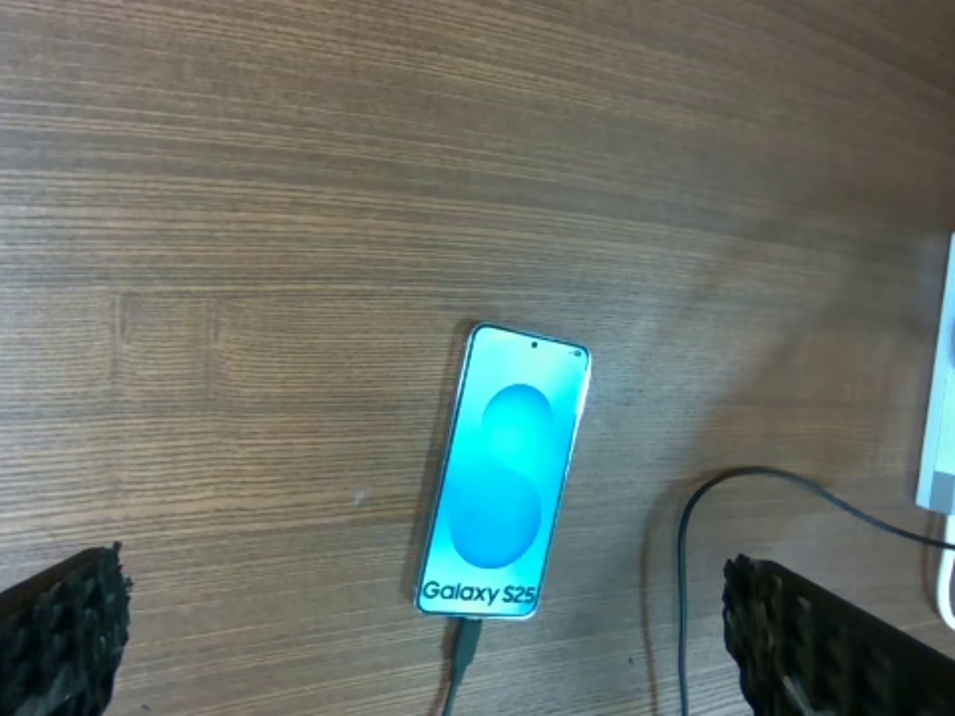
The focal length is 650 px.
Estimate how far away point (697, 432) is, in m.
0.383
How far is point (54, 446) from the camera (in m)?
0.255
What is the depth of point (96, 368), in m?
0.258
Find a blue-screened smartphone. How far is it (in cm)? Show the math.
Position in the image: (524, 378)
Opposite edges: (474, 614), (533, 334)
Apparent span = √((533 − 474)² + (614 − 334)²) = 286 px
Physical span ≈ 14.5 cm
Distance = focal length × physical span / apparent span = 650 × 14.5 / 286 = 33.0 cm
